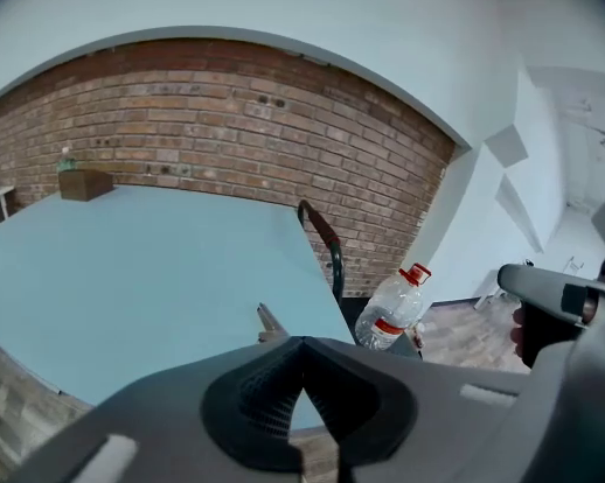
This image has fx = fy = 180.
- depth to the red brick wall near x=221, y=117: 0.61 m.
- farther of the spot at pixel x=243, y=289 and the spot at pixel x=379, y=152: The spot at pixel x=379, y=152.
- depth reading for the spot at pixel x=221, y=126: 0.62 m.
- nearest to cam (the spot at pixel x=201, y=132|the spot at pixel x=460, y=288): The spot at pixel x=201, y=132.
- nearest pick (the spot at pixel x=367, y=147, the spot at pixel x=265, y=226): The spot at pixel x=265, y=226.
